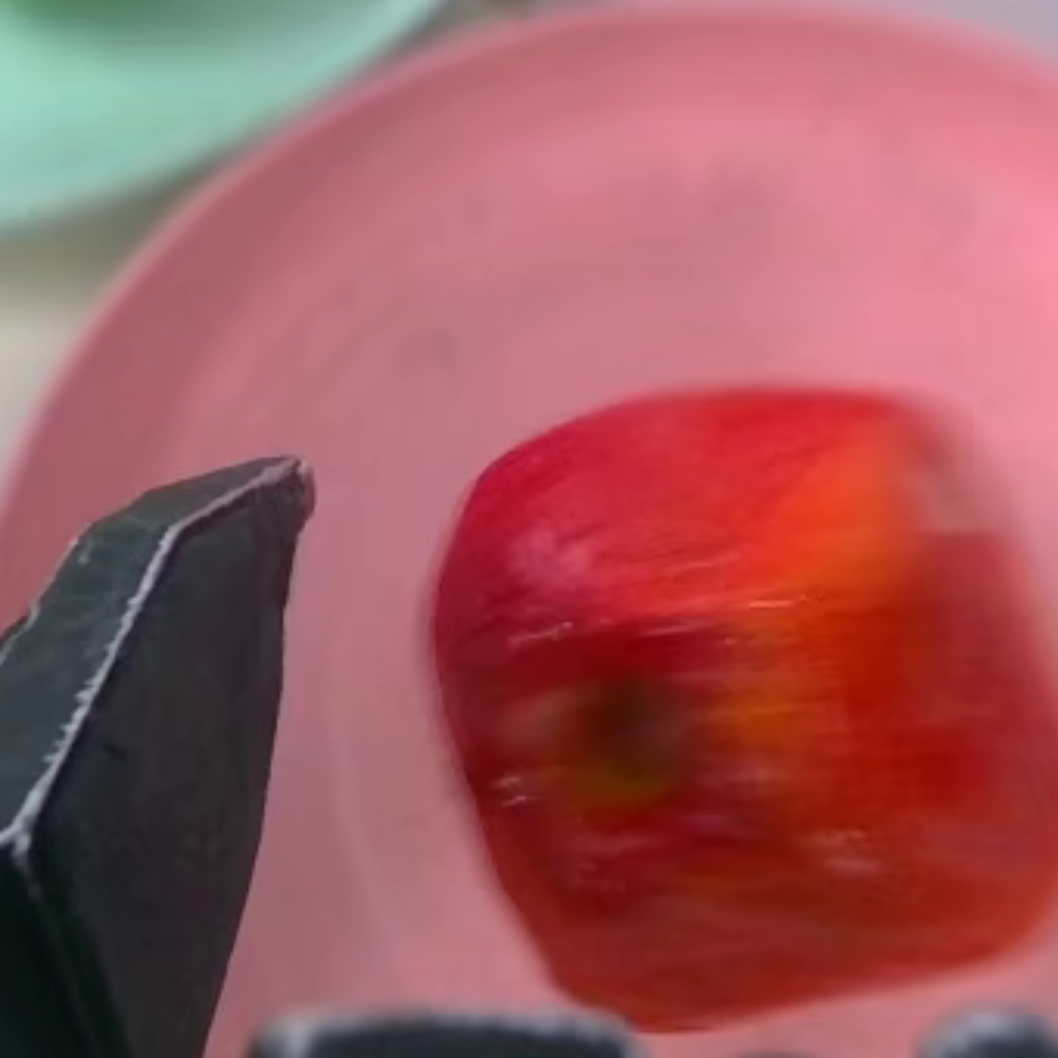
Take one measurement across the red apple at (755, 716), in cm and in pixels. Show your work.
Actual span ≈ 5.5 cm
Edge pixels: (650, 399), (848, 993)
Apparent span = √((848 − 650)² + (993 − 399)²) = 626 px
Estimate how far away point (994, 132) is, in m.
0.193
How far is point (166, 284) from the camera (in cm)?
16.6
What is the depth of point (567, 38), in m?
0.191
